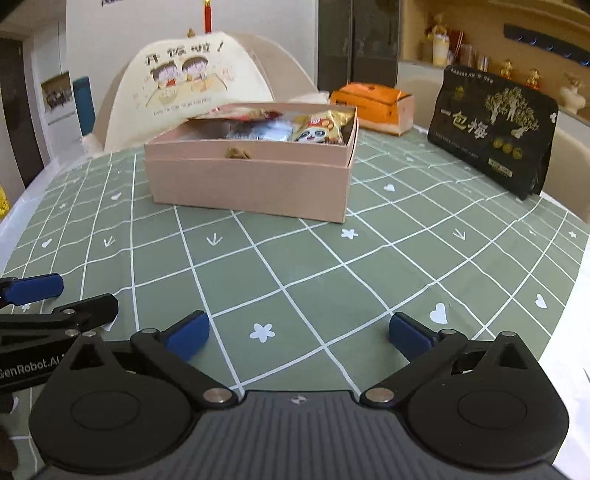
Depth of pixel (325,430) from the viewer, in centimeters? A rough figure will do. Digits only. 5
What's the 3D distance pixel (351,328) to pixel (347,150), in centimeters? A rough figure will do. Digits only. 13
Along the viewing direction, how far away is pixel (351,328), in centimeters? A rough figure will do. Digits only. 15
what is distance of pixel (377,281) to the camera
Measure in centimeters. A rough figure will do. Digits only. 18
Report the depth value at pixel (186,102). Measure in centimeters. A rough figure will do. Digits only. 44
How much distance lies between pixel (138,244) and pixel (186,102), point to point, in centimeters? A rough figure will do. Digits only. 37
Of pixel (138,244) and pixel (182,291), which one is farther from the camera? pixel (138,244)
